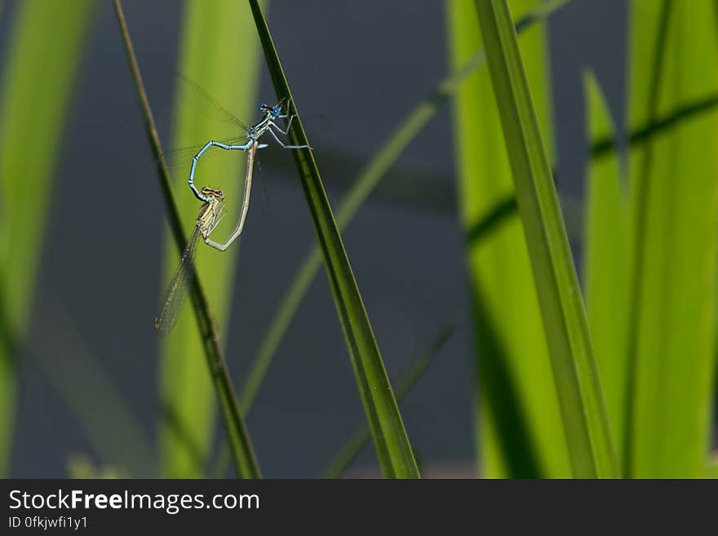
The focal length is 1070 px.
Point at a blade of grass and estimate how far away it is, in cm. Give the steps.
Position in the image: (606, 261)
Opposite edges: (590, 72), (619, 460)
Apparent size = sqrt((619 - 590)^2 + (460 - 72)^2) = 389 px
True size ≈ 8.8 cm
Distance from the camera = focal length * true size / apparent size = 1070 * 8.8 / 389 = 24.2 cm
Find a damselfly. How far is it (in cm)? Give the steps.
Position in the image: (187, 260)
Opposite edges: (161, 332), (218, 190)
Apparent size = sqrt((218 - 161)^2 + (332 - 190)^2) = 153 px
True size ≈ 3.2 cm
Distance from the camera = focal length * true size / apparent size = 1070 * 3.2 / 153 = 22.4 cm
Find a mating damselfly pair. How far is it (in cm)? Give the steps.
Position in the image: (218, 203)
Opposite edges: (157, 328), (281, 100)
Apparent size = sqrt((281 - 157)^2 + (328 - 100)^2) = 260 px
True size ≈ 5.5 cm
Distance from the camera = focal length * true size / apparent size = 1070 * 5.5 / 260 = 22.6 cm
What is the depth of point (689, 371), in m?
0.23
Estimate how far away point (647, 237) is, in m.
0.23
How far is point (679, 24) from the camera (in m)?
0.23
